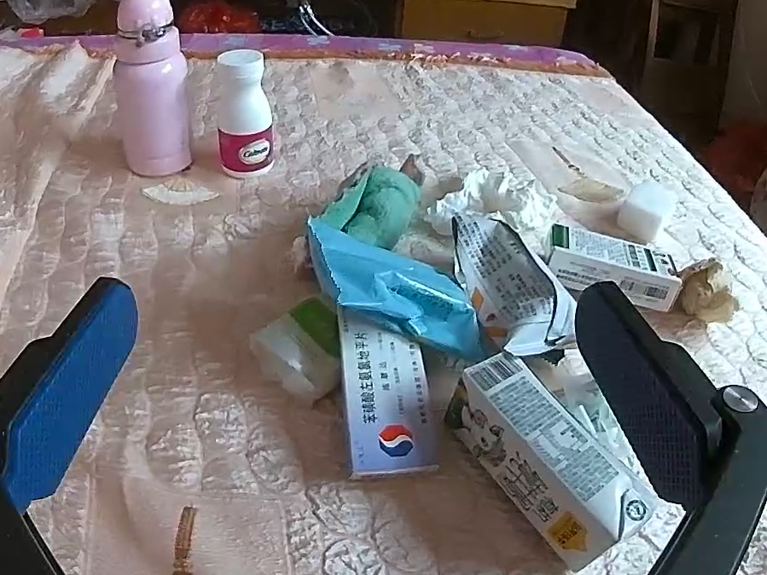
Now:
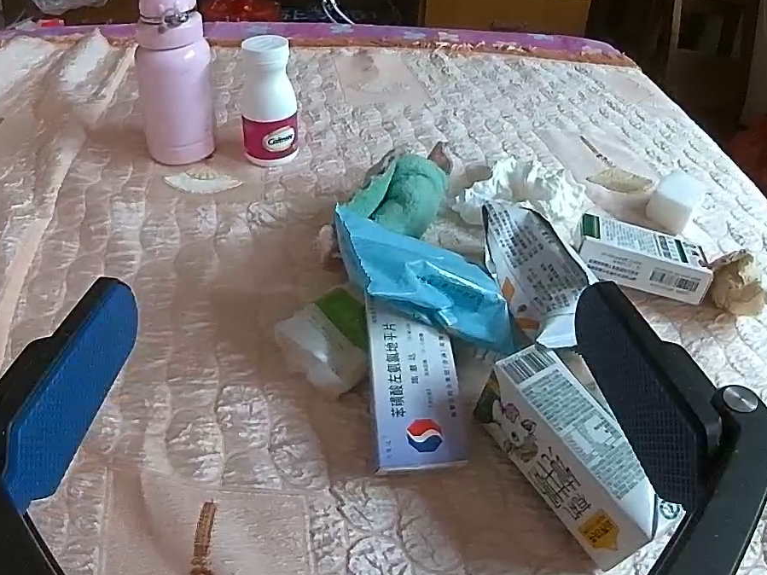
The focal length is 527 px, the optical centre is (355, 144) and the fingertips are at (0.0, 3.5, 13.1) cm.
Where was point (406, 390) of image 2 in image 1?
[378, 397]
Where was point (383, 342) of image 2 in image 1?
[355, 351]
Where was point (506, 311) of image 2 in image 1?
[475, 320]
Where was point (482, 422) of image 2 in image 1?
[452, 428]
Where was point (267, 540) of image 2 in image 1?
[246, 543]
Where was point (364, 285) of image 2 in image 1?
[335, 295]
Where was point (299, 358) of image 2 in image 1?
[274, 367]
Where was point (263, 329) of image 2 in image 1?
[238, 339]
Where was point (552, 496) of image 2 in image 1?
[521, 499]
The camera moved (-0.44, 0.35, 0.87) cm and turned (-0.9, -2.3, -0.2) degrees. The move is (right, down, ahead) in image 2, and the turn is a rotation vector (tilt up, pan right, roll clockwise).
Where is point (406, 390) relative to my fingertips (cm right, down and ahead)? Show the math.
In image 1: (378, 397)
Lens distortion: too large to triangulate
Estimated depth ≈ 24.0 cm
Right of the camera ≈ 2.5 cm
Down from the camera ≈ 12.2 cm
From the fingertips = (right, down, depth) − fingertips = (2.5, 12.2, 24.0) − (0.0, 3.5, 13.1) = (2.5, 8.7, 10.9) cm
Between the fingers? no
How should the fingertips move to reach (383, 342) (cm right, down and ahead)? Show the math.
In image 1: (355, 351)
Lens distortion: small
With the camera's turn undone = (355, 351) rotated by (0.9, 2.3, 0.2) degrees = (375, 342)
Disparity in x = 375 − 383 = -8 px, too small to triangulate
Estimated depth ≈ 25.8 cm
Right of the camera ≈ 1.4 cm
Down from the camera ≈ 10.2 cm
From the fingertips = (right, down, depth) − fingertips = (1.4, 10.2, 25.8) − (0.0, 3.5, 13.1) = (1.4, 6.7, 12.7) cm
Between the fingers? no
